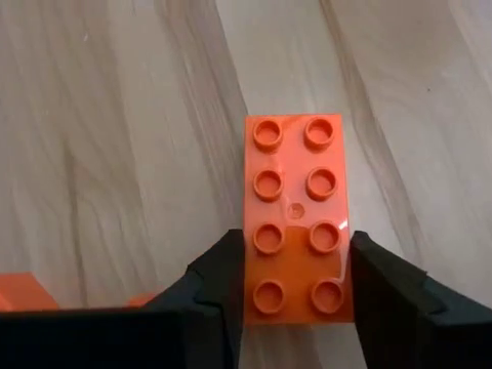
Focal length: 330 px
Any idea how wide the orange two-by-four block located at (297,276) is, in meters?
about 0.030 metres
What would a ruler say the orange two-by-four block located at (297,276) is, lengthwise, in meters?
about 0.061 metres
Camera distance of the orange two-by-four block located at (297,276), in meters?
about 0.092 metres
